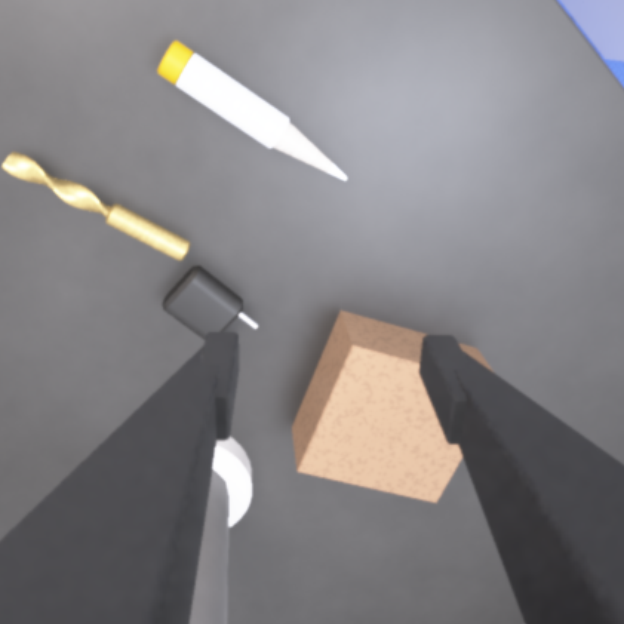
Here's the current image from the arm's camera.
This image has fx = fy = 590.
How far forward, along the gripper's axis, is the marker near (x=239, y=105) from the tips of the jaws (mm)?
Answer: 206 mm
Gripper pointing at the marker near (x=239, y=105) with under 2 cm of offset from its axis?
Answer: No
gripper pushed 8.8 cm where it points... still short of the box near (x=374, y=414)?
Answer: Yes
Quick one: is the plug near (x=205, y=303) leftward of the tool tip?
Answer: Yes
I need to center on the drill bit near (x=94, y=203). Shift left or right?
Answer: Left
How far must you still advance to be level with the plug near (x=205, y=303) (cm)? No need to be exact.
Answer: 21 cm
